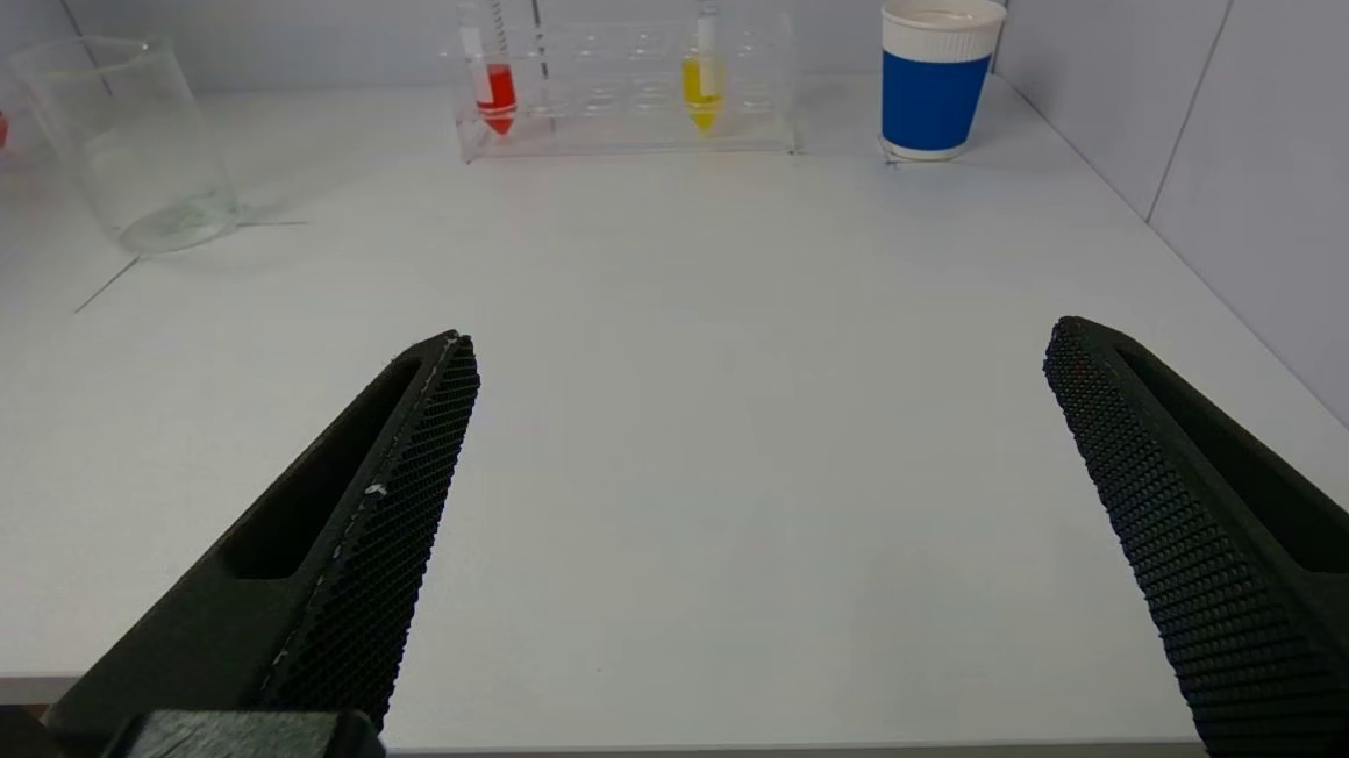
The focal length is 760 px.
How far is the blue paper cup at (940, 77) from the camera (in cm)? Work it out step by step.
True size ~ 6.3 cm
Opposite edges: (883, 76), (984, 78)
Apparent size = sqrt((984 - 883)**2 + (78 - 76)**2) = 101 px
Distance = focal length * true size / apparent size = 760 * 6.3 / 101 = 47.4 cm
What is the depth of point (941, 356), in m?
0.346
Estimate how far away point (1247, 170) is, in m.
0.358
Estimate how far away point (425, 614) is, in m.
0.245
